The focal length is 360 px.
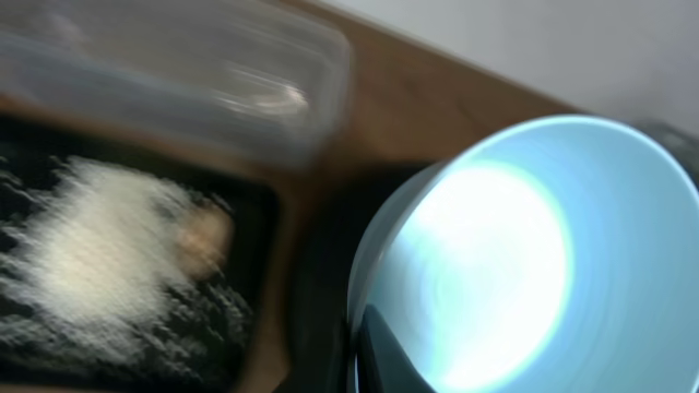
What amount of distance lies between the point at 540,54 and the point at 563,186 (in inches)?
21.39

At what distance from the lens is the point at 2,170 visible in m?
0.299

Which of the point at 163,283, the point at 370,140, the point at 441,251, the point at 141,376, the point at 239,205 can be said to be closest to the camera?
the point at 441,251

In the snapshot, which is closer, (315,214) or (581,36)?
(315,214)

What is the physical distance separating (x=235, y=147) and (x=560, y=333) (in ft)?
1.077

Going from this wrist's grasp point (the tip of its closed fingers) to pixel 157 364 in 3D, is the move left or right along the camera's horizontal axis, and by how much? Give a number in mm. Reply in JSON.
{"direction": "left", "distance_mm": 157}

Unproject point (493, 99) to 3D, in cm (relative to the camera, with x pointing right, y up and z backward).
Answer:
(23.4, 16.2, -58.9)

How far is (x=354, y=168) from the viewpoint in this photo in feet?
1.419

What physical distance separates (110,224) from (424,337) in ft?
0.987

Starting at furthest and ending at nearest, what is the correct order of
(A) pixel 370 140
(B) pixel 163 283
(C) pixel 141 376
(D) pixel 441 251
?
1. (A) pixel 370 140
2. (B) pixel 163 283
3. (C) pixel 141 376
4. (D) pixel 441 251

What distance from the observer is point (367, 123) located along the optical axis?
0.470 m

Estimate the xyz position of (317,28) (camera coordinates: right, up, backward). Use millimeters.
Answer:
(-51, 242, -508)

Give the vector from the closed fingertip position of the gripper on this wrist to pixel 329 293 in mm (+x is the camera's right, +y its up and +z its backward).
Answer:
(-22, -63, -262)

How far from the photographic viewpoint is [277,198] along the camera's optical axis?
380 millimetres

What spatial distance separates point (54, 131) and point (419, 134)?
0.410 m

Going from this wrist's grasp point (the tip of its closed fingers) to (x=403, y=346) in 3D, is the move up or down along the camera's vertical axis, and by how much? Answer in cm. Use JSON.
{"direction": "down", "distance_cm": 2.0}

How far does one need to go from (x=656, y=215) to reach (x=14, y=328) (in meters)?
0.396

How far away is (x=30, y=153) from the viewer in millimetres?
311

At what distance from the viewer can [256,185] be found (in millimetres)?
373

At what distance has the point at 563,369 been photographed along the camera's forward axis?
138mm

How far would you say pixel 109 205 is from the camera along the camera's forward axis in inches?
12.43

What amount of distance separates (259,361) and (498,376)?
23.4 cm

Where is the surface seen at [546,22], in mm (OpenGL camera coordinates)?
(289, 260, -523)

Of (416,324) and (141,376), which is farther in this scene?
(141,376)

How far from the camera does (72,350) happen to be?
0.883 ft

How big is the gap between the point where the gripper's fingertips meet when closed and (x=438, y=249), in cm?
4.7

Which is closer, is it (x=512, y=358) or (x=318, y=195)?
(x=512, y=358)
